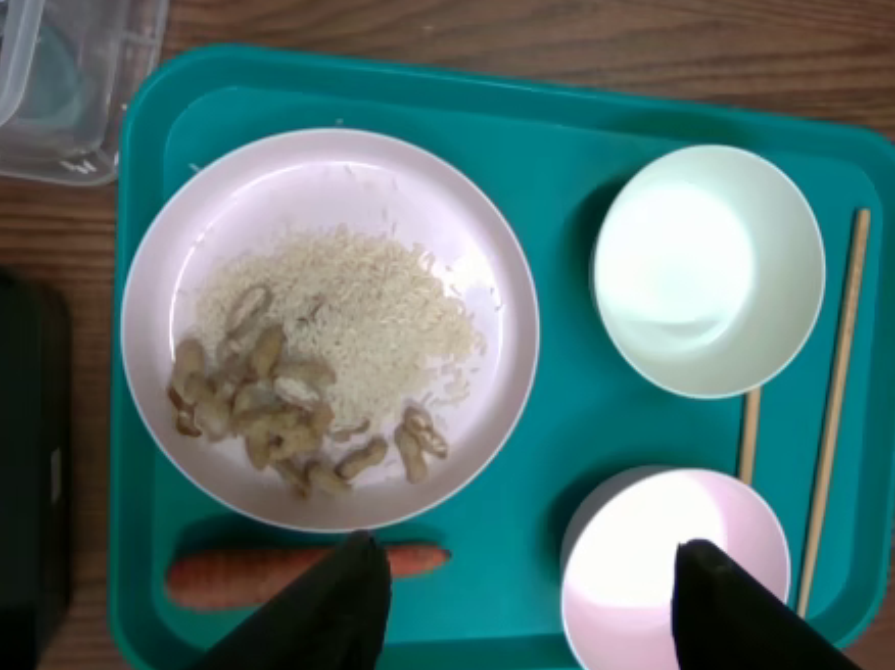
is the white plate seen at x=315, y=178 left of the jaws Yes
By how much should the gripper move forward to bring its tips level with the white plate seen at x=315, y=178, in m? 0.241 metres
Estimate the straight-line distance from the gripper tips to the white bowl seen at x=710, y=260. [m] 0.291 metres
How far left/right, up/down and in/out from the fingertips is the carrot seen at x=229, y=577, in m? 0.136 metres to the left, 0.159 metres down, 0.147 metres forward
